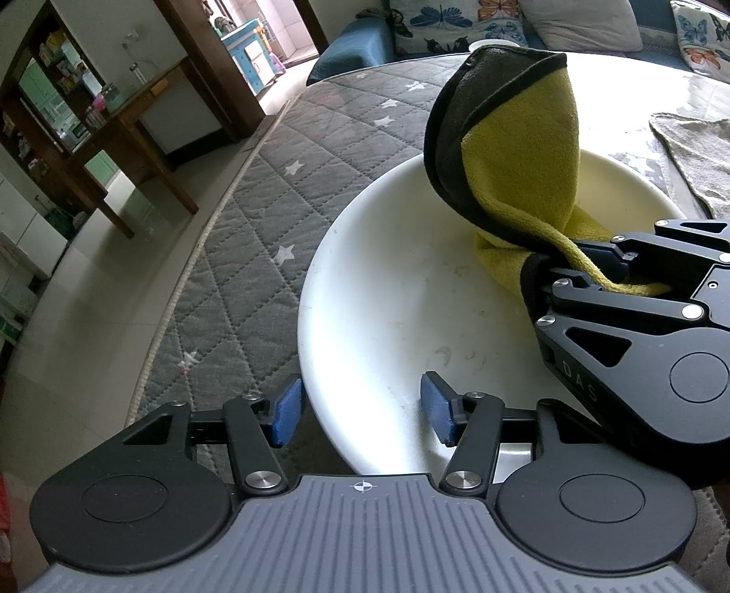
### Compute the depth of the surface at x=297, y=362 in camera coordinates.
It's roughly 21.0 cm from the lens.

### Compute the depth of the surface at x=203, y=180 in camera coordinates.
It's roughly 195.4 cm from the lens.

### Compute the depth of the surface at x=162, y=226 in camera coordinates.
It's roughly 184.9 cm from the lens.

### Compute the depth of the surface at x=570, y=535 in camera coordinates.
It's roughly 3.9 cm from the lens.

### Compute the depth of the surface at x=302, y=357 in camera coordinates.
It's roughly 15.9 cm from the lens.

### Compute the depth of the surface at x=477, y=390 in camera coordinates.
It's roughly 16.1 cm from the lens.

